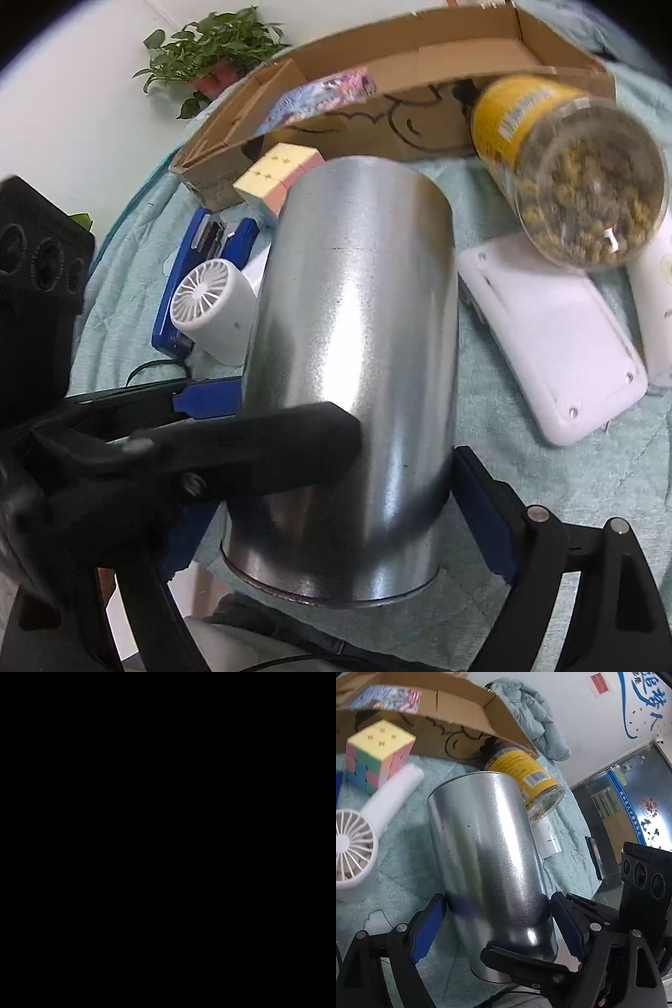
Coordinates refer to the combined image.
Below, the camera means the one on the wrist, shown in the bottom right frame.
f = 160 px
Straight-line distance, the pastel puzzle cube at pixel (377,755) to the green quilt at pixel (402,858): 104 millimeters.
Point (516,757) sits 199 millimeters from the camera.
Point (494,738) has a depth from the camera of 207 millimeters.
The z-distance from the camera to the green quilt at pixel (402,858) is 129 millimeters.
From where the picture was taken, the metal can at pixel (488,858) is about 98 millimeters away.
Of point (621,825) and the pastel puzzle cube at pixel (377,755), the one with the larger depth is point (621,825).
